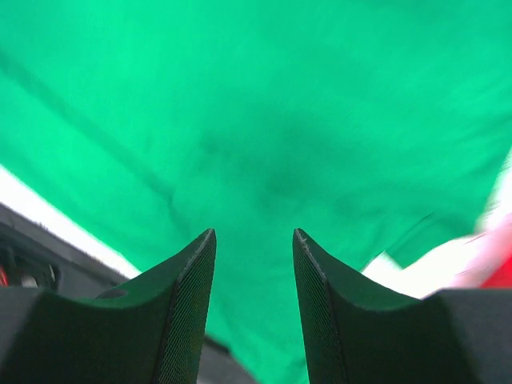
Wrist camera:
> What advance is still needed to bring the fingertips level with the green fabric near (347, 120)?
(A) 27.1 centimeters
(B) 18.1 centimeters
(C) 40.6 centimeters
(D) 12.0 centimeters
D
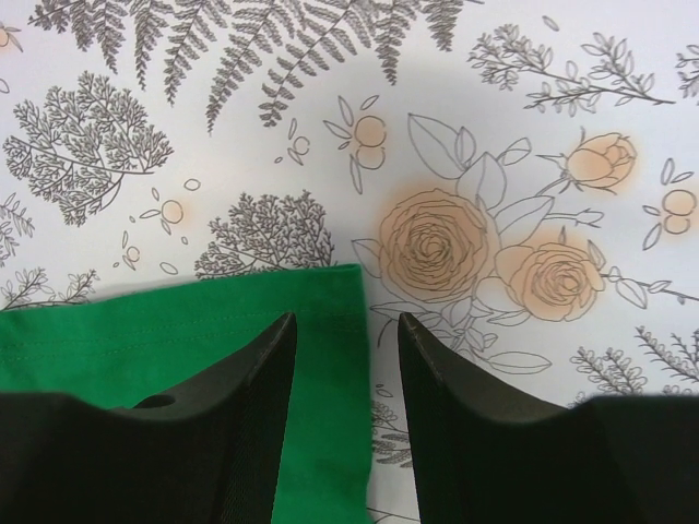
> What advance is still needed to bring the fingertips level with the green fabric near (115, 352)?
0.6 centimeters.
